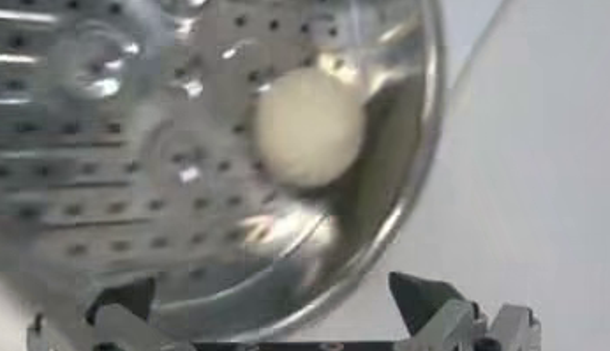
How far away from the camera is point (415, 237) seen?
1.943 ft

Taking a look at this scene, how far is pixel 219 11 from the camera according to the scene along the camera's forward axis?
35.7 centimetres

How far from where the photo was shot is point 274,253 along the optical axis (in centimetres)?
38.8

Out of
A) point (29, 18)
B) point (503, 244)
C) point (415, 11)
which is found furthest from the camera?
point (503, 244)

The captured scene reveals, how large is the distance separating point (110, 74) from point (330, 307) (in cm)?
18.6

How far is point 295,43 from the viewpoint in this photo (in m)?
0.390

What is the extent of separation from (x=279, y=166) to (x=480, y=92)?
36.6 centimetres

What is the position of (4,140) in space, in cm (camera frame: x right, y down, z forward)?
(-16.0, -1.9, 29.5)

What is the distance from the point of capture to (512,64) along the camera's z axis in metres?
0.649

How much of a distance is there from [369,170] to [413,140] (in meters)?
0.034

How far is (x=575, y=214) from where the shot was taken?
495mm

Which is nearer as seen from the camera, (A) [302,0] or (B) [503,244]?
(A) [302,0]

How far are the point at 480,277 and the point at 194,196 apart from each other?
27.9cm

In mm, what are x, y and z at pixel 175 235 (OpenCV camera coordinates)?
(-81, 37, 356)

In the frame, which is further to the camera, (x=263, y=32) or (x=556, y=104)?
(x=556, y=104)

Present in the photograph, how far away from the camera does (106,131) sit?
0.326 m

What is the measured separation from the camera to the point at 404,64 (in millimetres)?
385

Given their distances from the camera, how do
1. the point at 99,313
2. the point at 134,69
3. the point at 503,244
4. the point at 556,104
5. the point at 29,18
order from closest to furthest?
1. the point at 99,313
2. the point at 29,18
3. the point at 134,69
4. the point at 503,244
5. the point at 556,104

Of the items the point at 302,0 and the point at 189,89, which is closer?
the point at 189,89

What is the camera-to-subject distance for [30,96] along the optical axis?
0.300 m

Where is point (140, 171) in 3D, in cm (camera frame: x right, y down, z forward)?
(-9.9, -0.2, 34.0)

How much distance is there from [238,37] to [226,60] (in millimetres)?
17
